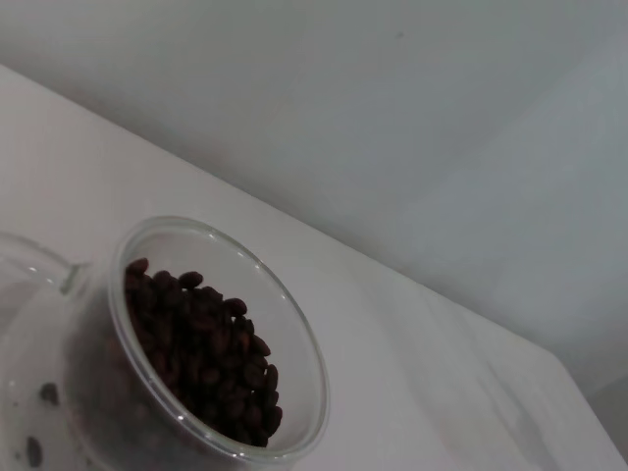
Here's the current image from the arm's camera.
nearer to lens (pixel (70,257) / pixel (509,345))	pixel (70,257)
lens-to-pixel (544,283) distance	28 inches
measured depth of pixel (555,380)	32 inches
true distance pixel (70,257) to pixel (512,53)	13 inches
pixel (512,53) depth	17 inches
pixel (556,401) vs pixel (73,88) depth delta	15 inches
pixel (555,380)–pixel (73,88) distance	28 inches
